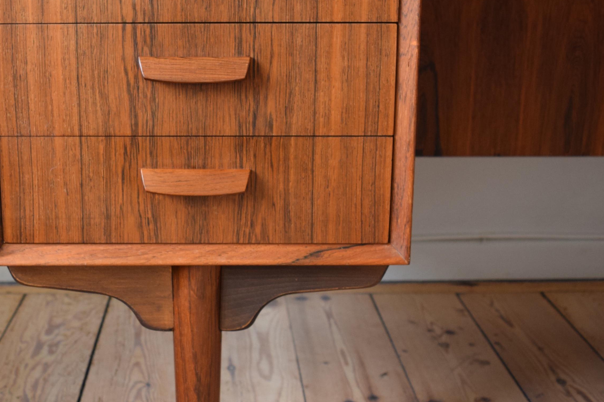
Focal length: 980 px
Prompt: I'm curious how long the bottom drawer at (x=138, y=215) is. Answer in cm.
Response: 35.4

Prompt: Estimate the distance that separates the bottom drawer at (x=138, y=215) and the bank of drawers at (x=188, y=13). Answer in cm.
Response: 19.1

